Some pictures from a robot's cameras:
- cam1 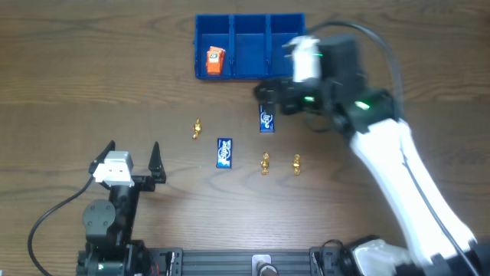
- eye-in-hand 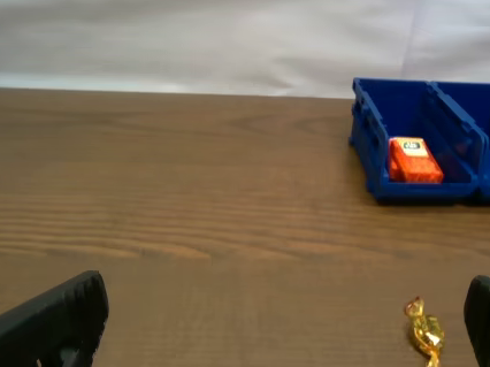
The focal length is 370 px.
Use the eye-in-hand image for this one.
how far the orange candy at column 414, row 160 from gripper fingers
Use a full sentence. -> Measured at the fingertips, my distance to the orange candy at column 414, row 160 is 31.6 centimetres.
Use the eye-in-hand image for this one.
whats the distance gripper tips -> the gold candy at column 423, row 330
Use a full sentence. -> The straight-line distance between the gripper tips and the gold candy at column 423, row 330 is 20.6 centimetres.
